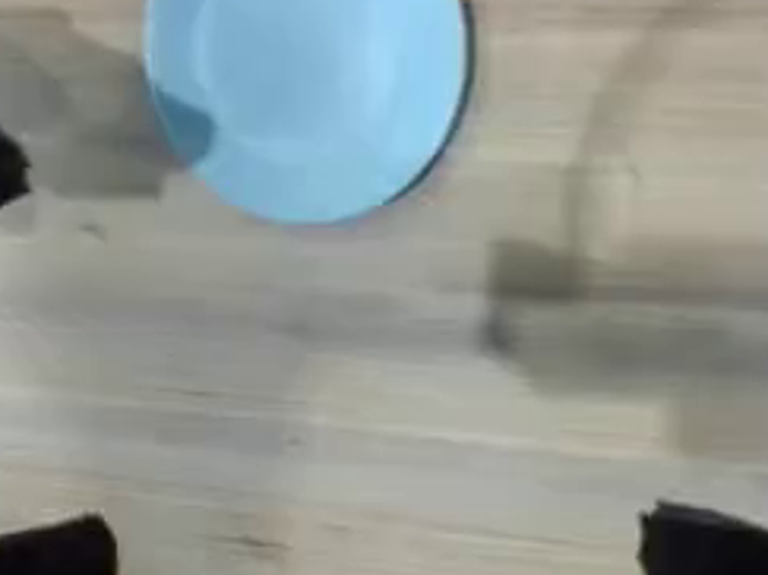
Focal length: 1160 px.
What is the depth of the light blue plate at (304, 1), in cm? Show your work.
Real size: about 11.5 cm
Opposite edges: (146, 63), (469, 63)
Size in the image = 469 - 146 = 323 px
Depth = focal length * real size / size in the image = 1160 * 11.5 / 323 = 41.3 cm
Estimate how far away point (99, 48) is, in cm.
41.8
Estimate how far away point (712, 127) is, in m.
0.37
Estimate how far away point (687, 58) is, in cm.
36.4
